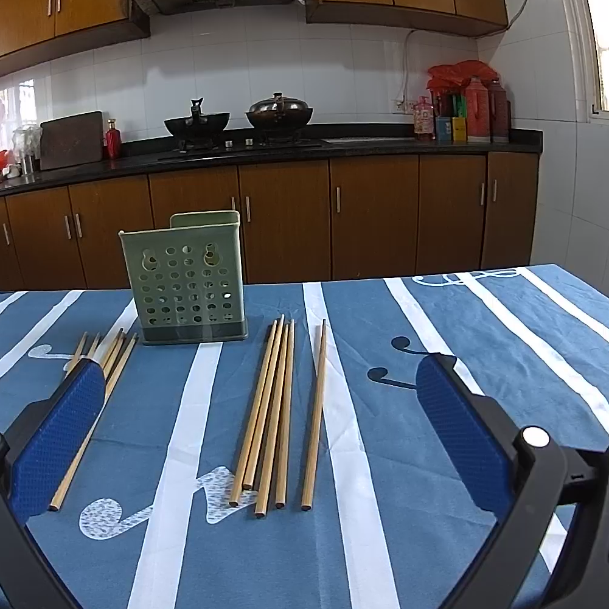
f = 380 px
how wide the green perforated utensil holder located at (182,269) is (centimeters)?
Looks like 12.8 cm.
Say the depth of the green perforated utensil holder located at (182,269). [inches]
Roughly 16.0 in from the viewpoint.
